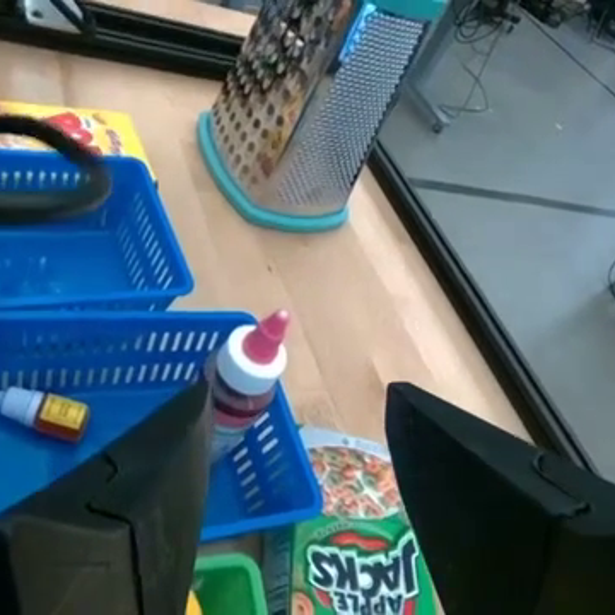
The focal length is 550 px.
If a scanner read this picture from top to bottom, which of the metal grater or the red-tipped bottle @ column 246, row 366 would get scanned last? The red-tipped bottle
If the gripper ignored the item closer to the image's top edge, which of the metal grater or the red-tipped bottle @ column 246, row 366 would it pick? The red-tipped bottle
